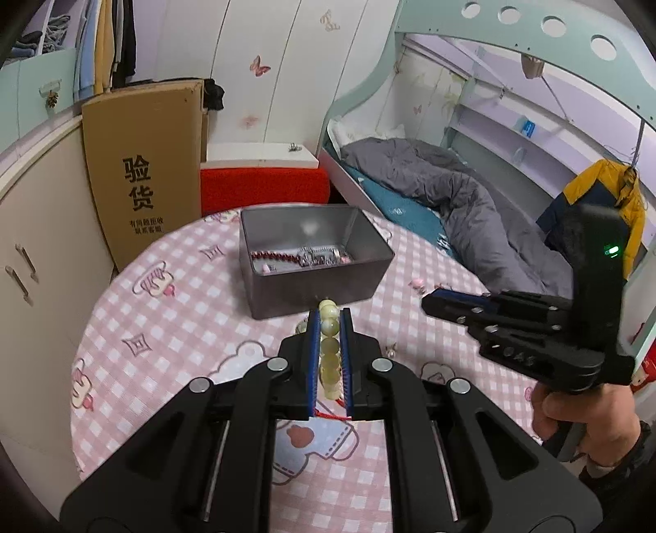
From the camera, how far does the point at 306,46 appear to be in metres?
1.12

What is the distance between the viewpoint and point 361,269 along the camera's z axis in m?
0.24

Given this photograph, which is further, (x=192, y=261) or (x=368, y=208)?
(x=368, y=208)

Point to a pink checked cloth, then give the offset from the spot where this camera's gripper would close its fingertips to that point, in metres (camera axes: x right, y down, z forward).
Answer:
(185, 312), offset (-0.144, 0.024, 0.087)

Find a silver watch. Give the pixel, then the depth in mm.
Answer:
(322, 254), 323 mm

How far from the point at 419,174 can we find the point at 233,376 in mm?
1280

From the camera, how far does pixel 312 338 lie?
9.4 cm

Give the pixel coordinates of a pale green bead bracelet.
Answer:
(329, 349)

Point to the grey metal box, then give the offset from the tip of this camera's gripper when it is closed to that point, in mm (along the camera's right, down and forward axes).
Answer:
(316,283), offset (-12, -7, 100)

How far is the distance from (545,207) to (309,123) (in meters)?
1.72

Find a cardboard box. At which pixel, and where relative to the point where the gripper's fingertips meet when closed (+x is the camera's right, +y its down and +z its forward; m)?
(144, 164), offset (-0.638, -0.337, 0.527)

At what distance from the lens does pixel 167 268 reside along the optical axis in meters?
0.25

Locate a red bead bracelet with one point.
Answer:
[275,256]

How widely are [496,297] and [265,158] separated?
1.33 metres

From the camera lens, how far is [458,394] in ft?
0.20

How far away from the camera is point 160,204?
0.79 m

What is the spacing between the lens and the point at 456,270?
38.5cm

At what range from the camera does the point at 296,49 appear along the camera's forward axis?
1115mm

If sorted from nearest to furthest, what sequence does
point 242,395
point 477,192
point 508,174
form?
point 242,395
point 477,192
point 508,174

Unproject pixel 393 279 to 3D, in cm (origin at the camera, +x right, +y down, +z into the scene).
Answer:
(8.4, 3.5, 32.9)

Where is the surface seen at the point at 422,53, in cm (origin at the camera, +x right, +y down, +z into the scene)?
(66.8, -144.4, 132.7)

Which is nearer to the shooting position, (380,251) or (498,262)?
(380,251)

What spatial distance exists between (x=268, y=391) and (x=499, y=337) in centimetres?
12.6
